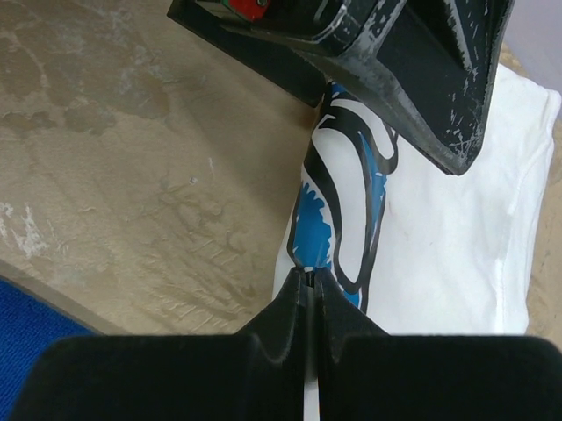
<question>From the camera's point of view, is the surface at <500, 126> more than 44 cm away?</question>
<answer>No.</answer>
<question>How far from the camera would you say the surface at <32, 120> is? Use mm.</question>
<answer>171 mm from the camera.</answer>
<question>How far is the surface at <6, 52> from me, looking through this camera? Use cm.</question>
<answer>Depth: 17.1 cm.</answer>
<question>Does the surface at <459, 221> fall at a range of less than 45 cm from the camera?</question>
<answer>Yes.</answer>
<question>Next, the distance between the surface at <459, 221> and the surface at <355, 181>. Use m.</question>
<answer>Somewhere around 0.115 m.</answer>
